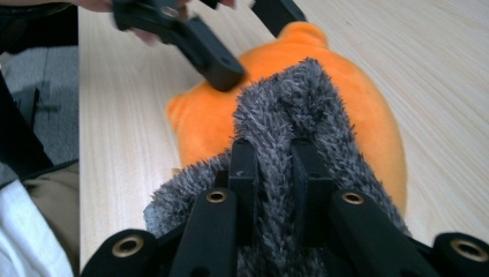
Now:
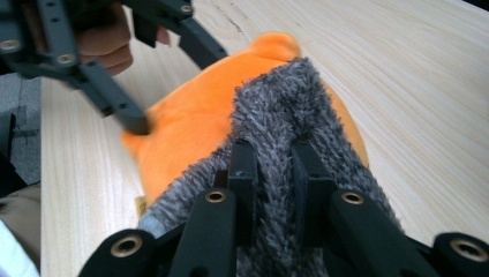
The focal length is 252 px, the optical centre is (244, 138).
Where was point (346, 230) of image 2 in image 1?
on the gripper
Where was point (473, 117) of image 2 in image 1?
out of view
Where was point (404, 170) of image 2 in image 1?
[470, 199]
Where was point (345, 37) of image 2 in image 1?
[400, 41]
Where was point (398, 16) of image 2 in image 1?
[460, 21]
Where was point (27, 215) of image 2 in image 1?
[58, 201]
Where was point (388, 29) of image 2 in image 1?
[448, 35]
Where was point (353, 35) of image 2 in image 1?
[409, 39]
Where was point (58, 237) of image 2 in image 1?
[97, 235]
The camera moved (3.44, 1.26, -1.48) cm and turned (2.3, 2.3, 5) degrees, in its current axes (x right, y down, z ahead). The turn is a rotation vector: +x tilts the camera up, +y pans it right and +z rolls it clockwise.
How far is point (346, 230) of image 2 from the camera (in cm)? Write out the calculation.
Same point in image 1: it moves with the camera, so can't triangulate
Depth by eye ≈ 5.7 cm
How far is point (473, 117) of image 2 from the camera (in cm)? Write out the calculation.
Same point in image 1: out of view, so can't triangulate
Depth by eye ≈ 24.6 cm
